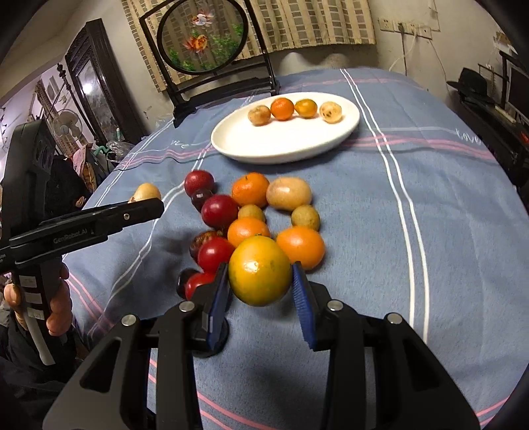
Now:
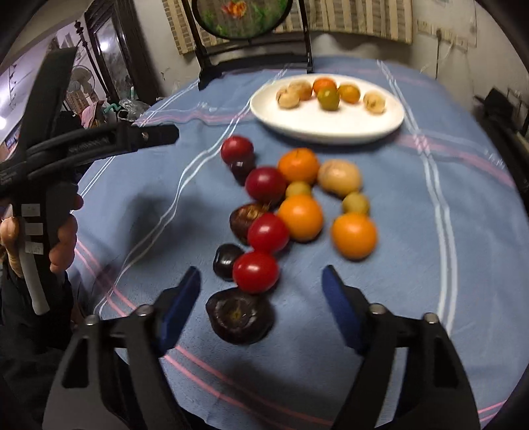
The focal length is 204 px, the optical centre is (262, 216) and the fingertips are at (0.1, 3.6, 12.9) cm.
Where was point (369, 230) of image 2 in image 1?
[314, 240]
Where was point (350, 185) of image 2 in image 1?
[296, 199]
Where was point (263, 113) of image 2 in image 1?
[222, 145]
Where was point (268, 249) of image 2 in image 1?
[214, 269]
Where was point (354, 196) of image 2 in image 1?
[300, 210]
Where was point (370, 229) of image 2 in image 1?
[316, 239]
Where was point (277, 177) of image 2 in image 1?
[229, 203]
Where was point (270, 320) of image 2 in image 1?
[223, 333]
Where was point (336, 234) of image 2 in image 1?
[281, 248]
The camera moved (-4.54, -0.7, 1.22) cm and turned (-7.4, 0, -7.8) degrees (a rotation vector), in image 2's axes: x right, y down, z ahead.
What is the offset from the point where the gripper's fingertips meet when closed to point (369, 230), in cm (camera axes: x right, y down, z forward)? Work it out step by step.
In image 1: (314, 240)
Lens distortion: too large to triangulate
Depth ~ 13.8 cm
Right of the camera ~ 8.0 cm
Down from the camera ~ 1.0 cm
Offset = (right, down, depth) - fingertips = (8.0, 1.0, 13.8) - (0.1, 3.6, 12.9) = (7.9, -2.6, 0.9) cm
If I closed now, would that point be between the fingertips? no
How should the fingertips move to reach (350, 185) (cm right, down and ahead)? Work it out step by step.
In image 1: (296, 199)
Lens distortion: too large to triangulate
Depth ~ 17.5 cm
Right of the camera ~ 8.2 cm
Down from the camera ~ -2.9 cm
Offset = (right, down, depth) - fingertips = (8.2, -2.9, 17.5) - (0.1, 3.6, 12.9) = (8.1, -6.5, 4.6) cm
If I closed now, would that point be between the fingertips? no
